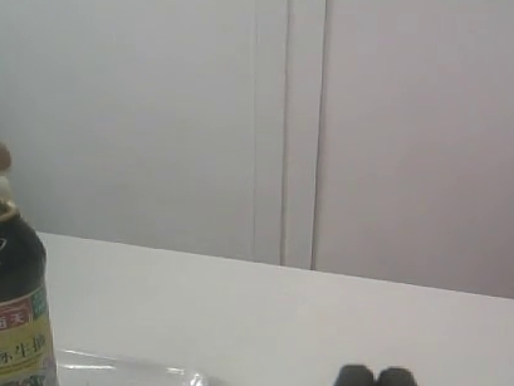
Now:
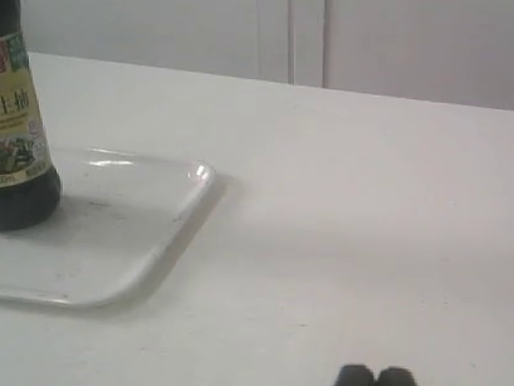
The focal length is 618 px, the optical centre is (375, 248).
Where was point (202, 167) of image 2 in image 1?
[196, 375]
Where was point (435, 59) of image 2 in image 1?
[417, 219]
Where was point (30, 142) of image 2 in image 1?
[42, 376]
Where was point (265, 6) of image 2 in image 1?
[261, 170]
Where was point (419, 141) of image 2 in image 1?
[398, 333]
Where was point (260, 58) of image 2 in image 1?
[255, 213]
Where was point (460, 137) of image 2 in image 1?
[437, 328]
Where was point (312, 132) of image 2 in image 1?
[300, 325]
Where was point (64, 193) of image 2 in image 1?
out of view
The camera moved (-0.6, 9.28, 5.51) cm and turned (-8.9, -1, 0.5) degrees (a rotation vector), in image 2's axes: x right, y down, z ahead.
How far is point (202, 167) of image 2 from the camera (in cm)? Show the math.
In image 1: (196, 375)
Lens distortion: small
Without the rotation = (196, 375) rotated by (8.9, 1, -0.5) degrees = (212, 278)
Disparity in y = 278 - 167 = 111 px
Pixels from centre = 278 - 248 = 30 px
Depth = (focal length * move down - pixels from centre * move ahead) / disparity = (618 * 9.28 - 30 * 5.51) / 111 = (5735.04 - 165.3) / 111 = 5569.74 / 111 = 50.2 cm
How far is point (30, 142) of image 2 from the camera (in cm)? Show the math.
In image 1: (42, 376)
Lens distortion: small
Without the rotation = (42, 376) rotated by (8.9, 1, -0.5) degrees = (63, 280)
Disparity in y = 280 - 142 = 138 px
Pixels from centre = 280 - 248 = 32 px
Depth = (focal length * move down - pixels from centre * move ahead) / disparity = (618 * 9.28 - 32 * 5.51) / 138 = (5735.04 - 176.32) / 138 = 5558.72 / 138 = 40.3 cm
